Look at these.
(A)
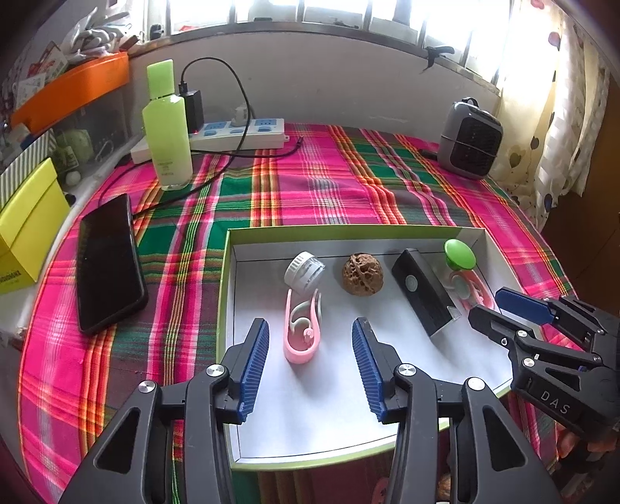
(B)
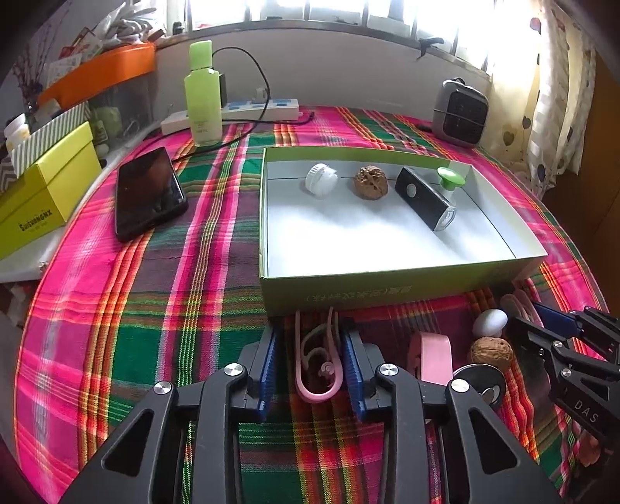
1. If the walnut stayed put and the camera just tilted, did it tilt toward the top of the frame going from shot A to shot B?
no
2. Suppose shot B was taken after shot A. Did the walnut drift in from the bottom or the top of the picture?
the bottom
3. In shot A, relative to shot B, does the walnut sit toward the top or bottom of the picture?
bottom
